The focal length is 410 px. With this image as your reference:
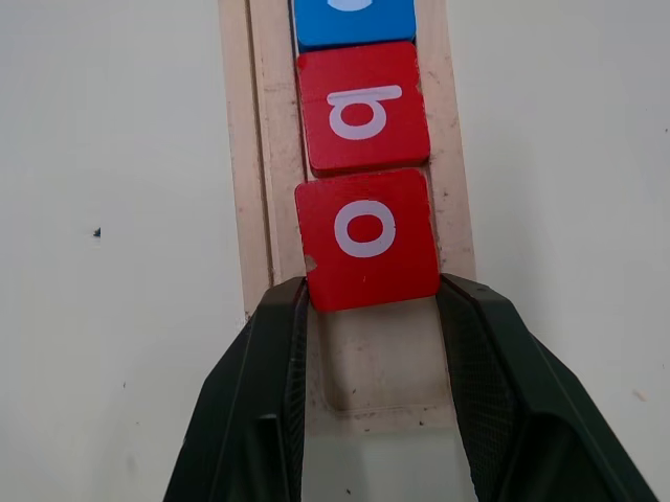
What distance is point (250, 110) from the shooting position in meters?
0.113

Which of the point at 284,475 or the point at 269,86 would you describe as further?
the point at 269,86

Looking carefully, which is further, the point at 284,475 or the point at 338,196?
the point at 338,196

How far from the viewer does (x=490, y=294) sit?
0.081 metres

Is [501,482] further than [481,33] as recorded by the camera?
No

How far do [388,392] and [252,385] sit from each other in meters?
0.058

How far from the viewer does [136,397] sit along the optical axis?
0.113 m

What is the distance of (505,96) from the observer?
4.61 inches

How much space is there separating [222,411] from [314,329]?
0.051m

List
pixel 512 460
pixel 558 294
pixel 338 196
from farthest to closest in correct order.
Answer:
pixel 558 294 → pixel 338 196 → pixel 512 460

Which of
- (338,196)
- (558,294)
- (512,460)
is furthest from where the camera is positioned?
(558,294)

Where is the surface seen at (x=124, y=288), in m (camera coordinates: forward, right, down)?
(0.114, -0.058, 0.011)

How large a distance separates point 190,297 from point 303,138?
54mm

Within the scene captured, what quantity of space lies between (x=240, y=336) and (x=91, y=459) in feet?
0.254

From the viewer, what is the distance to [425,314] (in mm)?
111

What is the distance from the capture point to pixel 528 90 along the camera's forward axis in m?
0.117

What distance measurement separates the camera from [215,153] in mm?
114

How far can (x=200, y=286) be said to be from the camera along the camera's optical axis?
0.113m

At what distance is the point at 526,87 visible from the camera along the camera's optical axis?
0.117m

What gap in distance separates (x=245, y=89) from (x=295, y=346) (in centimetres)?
7.6

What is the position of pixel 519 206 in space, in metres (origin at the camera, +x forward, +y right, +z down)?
(0.116, 0.053, -0.012)

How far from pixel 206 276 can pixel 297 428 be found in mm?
55

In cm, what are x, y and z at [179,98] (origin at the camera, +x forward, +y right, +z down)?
(11.5, -4.3, -4.2)
